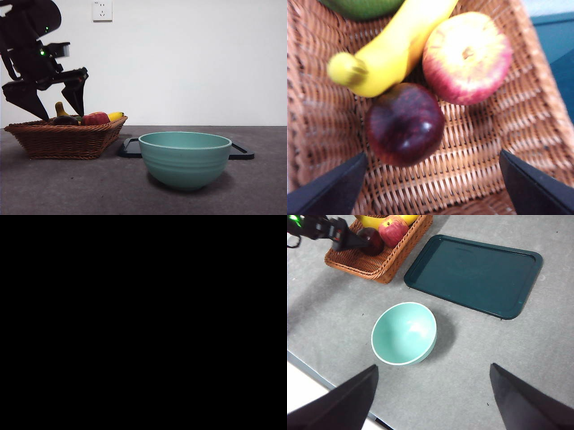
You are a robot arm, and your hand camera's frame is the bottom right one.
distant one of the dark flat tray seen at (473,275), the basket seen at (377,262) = the basket
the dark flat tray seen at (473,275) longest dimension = 27.1 cm
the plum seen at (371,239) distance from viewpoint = 48.4 cm
